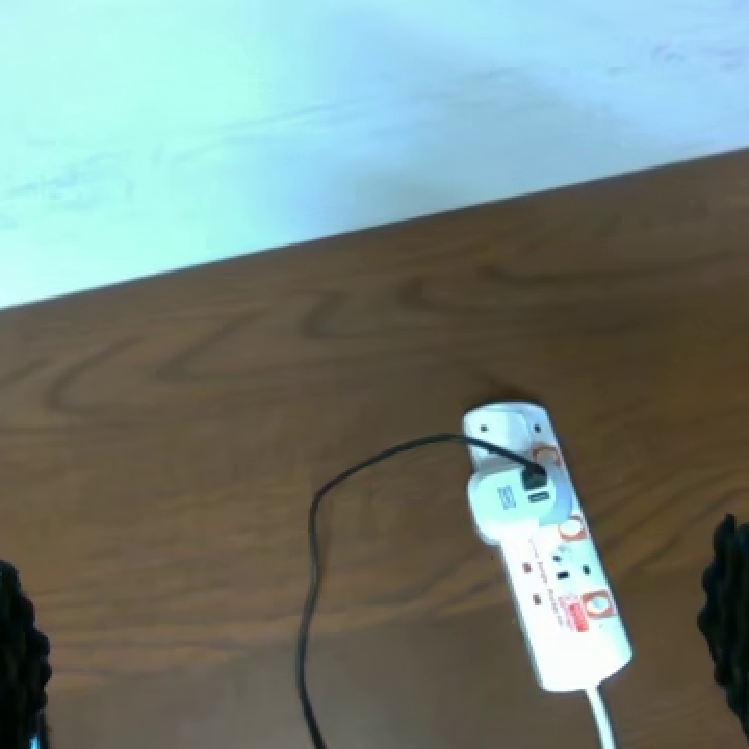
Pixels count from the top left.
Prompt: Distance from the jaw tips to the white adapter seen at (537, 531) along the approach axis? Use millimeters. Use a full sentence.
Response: The axial distance from the jaws to the white adapter seen at (537, 531) is 325 millimeters.

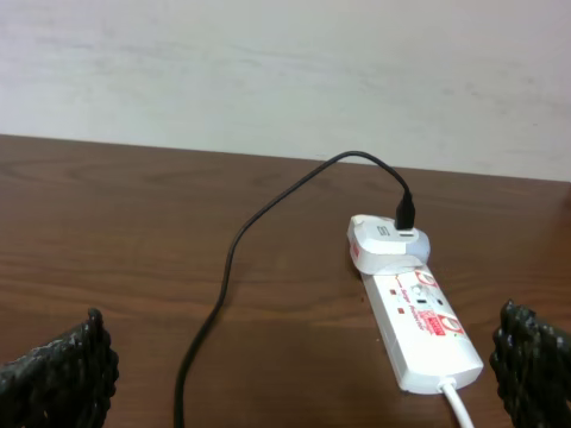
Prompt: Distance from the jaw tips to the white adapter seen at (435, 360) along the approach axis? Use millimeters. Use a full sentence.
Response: The axial distance from the jaws to the white adapter seen at (435, 360) is 135 millimeters.

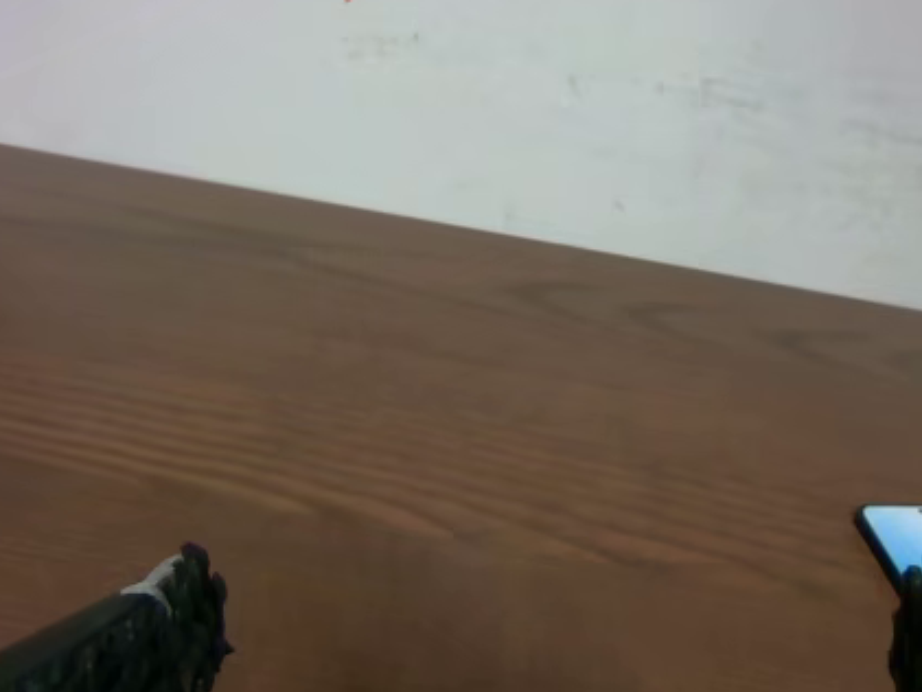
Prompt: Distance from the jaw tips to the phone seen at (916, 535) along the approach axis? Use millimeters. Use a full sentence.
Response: The axial distance from the jaws to the phone seen at (916, 535) is 212 millimeters.

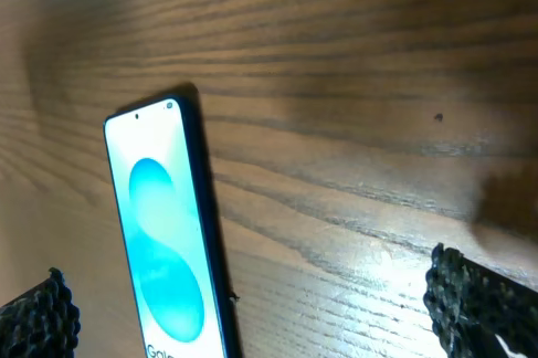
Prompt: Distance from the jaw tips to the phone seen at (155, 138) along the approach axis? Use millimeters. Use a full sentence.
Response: The axial distance from the jaws to the phone seen at (155, 138) is 98 millimeters.

